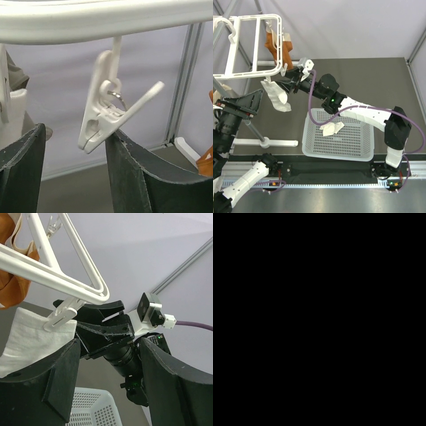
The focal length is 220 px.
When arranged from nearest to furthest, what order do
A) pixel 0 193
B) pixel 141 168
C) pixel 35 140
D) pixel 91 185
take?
pixel 0 193, pixel 141 168, pixel 35 140, pixel 91 185

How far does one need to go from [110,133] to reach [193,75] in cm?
64.6

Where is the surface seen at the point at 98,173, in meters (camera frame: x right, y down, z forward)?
(-0.025, 0.192, 0.641)

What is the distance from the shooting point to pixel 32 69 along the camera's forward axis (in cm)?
51.8

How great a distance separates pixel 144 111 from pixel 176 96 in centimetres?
11.2

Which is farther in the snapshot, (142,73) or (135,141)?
(135,141)

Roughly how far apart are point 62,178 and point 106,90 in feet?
1.841

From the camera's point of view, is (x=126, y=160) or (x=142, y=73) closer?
(x=126, y=160)

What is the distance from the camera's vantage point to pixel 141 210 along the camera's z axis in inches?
2.71

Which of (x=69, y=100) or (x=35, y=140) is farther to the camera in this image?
(x=69, y=100)

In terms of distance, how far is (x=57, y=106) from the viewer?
59.5cm

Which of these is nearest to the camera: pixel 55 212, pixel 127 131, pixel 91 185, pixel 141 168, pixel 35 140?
pixel 141 168

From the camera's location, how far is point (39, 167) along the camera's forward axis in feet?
0.397

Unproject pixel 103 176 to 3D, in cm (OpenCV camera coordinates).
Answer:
(-1.1, 19.6, 63.6)

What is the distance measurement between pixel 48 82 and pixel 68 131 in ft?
0.554

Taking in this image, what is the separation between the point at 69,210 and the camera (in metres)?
0.533

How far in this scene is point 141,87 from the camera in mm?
670

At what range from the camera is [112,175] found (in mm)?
117

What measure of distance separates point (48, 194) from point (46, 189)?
0.016m

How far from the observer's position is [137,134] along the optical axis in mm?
755

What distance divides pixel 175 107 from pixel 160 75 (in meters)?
0.140

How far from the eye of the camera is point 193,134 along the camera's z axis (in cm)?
74.0

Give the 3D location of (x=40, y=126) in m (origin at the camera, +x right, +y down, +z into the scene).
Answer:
(-0.040, 0.012, 0.131)
